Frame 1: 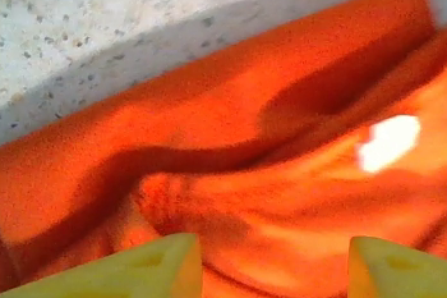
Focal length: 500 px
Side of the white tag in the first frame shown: right.
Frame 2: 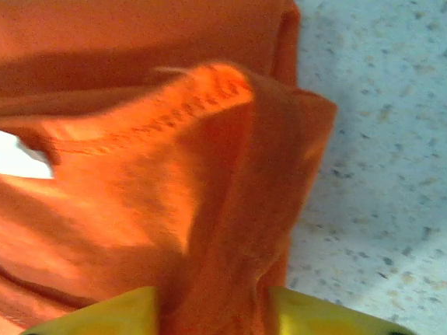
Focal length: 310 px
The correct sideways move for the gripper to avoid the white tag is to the right.
